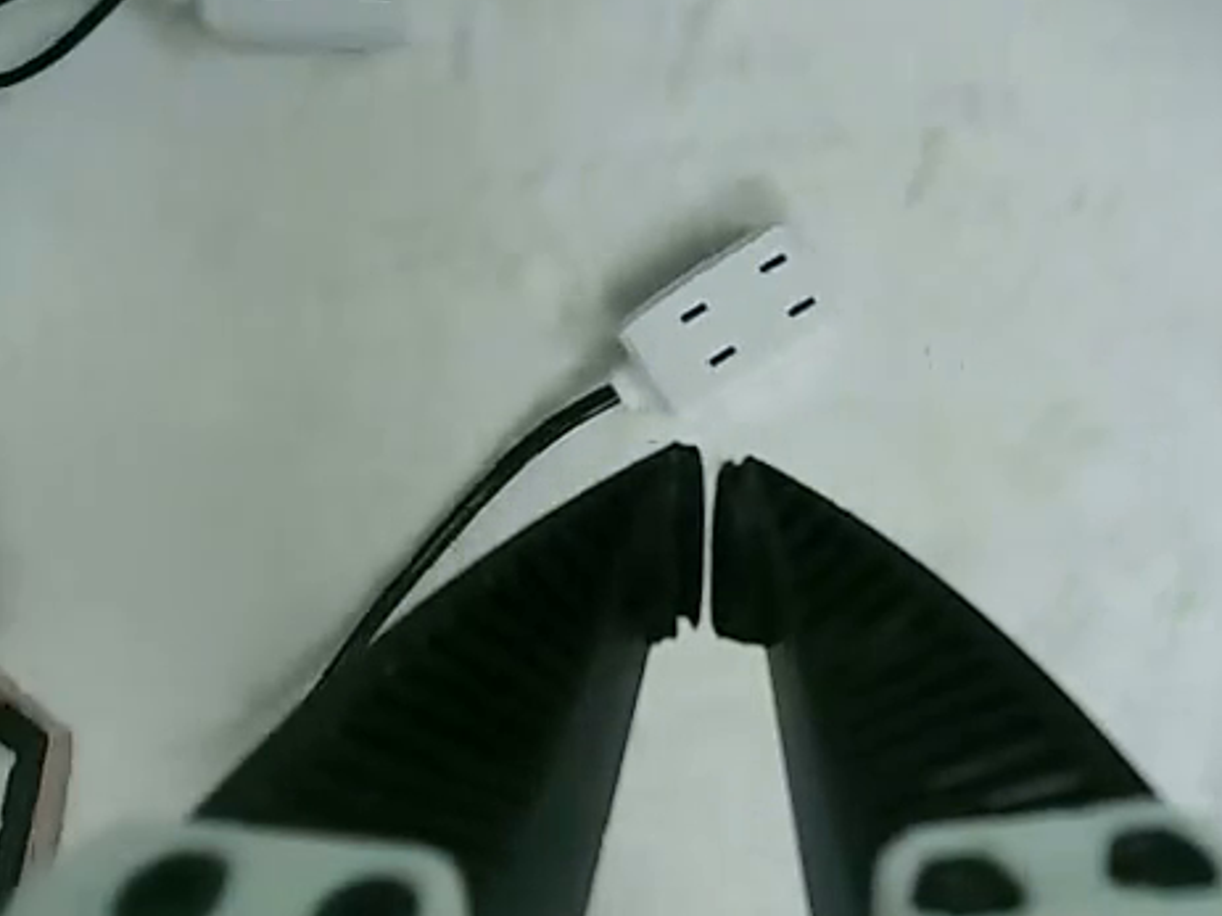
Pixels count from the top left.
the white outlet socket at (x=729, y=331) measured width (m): 0.03
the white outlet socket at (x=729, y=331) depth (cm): 28
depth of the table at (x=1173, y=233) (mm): 293
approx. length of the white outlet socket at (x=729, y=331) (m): 0.05
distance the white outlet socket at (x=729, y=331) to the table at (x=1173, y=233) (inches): 4
